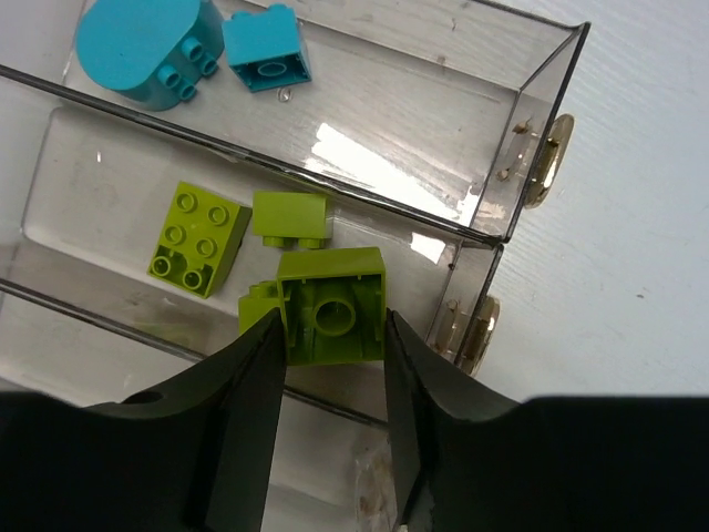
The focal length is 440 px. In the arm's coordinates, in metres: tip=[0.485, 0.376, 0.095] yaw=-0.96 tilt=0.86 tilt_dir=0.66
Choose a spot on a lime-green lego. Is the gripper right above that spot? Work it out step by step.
Lime-green lego: pixel (332, 290)
Going straight down, the gripper lands at: (336, 320)
Offset right in the image ≈ 0.000 m
Offset up in the image ≈ 0.011 m
Image right, in the arm's axes = (cos(yaw), sin(yaw)) = (cos(-0.96), sin(-0.96)) = (0.574, -0.819)
Image up, in the arm's axes = (-sin(yaw), cos(yaw)) = (0.819, 0.574)
Move = offset right × image right + offset up × image up = 0.000 × (0.574, -0.819) + 0.011 × (0.819, 0.574) = (0.009, 0.006) m
Goal = tip + move = (0.485, 0.376) + (0.009, 0.006) = (0.494, 0.382) m
Length of the move = √(0.009² + 0.006²) = 0.011 m
Lined up (within 0.02 m)? 0.011 < 0.02, so yes
